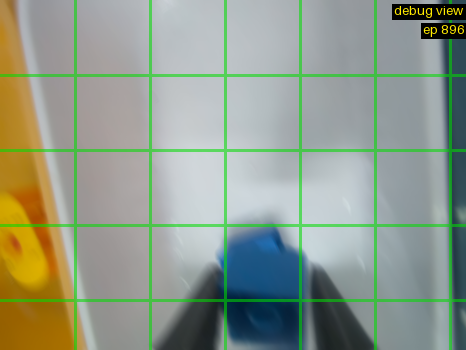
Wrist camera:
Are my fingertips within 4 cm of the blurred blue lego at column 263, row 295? yep
